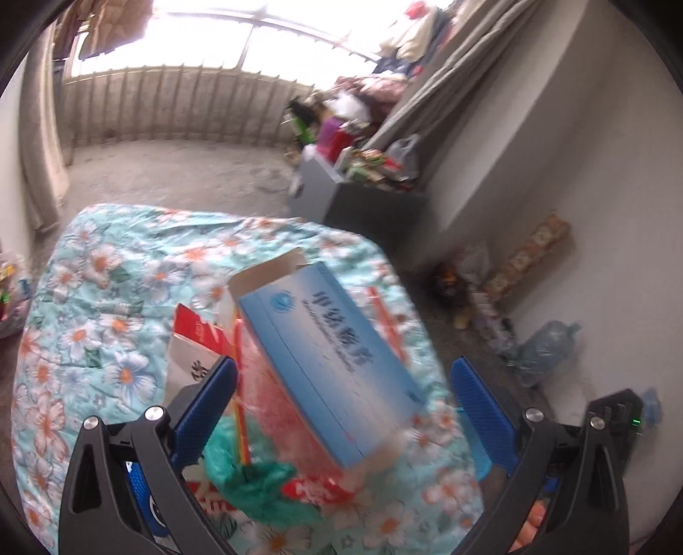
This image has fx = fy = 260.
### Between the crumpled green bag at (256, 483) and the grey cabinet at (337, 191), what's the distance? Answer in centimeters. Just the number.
94.1

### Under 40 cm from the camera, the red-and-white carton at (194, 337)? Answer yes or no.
yes

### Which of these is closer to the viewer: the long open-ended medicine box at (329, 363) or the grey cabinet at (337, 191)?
long open-ended medicine box

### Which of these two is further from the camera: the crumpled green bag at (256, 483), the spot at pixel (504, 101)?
spot at pixel (504, 101)

